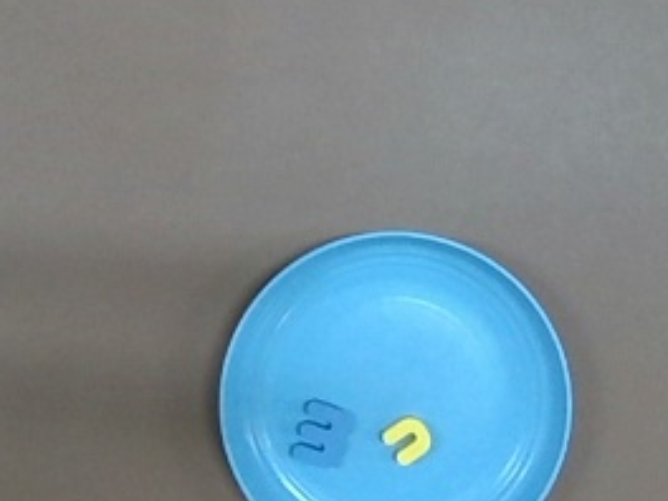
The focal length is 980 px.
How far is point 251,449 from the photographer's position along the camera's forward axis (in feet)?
1.854

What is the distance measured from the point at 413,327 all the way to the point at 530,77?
158 mm

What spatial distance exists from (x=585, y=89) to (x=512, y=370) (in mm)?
165

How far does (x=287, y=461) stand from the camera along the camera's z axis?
570mm

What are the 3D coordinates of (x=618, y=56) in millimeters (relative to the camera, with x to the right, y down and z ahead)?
(162, -110, 550)

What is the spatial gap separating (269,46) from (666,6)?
227 mm

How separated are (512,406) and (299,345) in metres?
0.126

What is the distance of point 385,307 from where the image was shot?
0.562 metres

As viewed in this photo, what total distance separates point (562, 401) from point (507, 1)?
227mm

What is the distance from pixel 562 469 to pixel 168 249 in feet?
0.860

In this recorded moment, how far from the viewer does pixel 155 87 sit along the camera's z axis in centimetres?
56.3

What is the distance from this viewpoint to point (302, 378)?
1.860 feet

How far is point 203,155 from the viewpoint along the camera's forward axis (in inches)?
22.24

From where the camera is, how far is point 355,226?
565mm

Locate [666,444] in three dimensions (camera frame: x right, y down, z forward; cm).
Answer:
(19.3, 11.2, 56.7)

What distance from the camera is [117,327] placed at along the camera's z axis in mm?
576

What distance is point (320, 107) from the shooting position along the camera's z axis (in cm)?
56.0

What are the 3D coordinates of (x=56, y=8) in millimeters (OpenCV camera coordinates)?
(-160, -140, 561)
